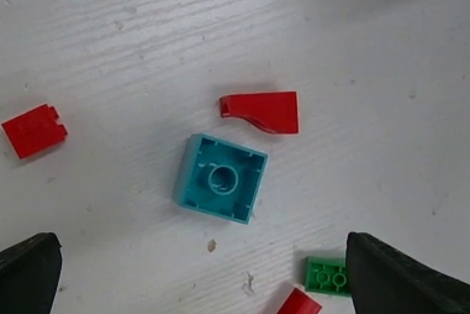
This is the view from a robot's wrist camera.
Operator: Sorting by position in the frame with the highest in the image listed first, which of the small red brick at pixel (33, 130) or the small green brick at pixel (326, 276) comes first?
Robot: the small red brick
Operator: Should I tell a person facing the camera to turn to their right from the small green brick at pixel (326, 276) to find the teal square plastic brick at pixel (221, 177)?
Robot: yes
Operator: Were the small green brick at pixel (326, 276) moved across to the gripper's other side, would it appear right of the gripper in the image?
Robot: no
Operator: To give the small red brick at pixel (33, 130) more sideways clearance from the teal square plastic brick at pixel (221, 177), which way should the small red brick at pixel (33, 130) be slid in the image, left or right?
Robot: left
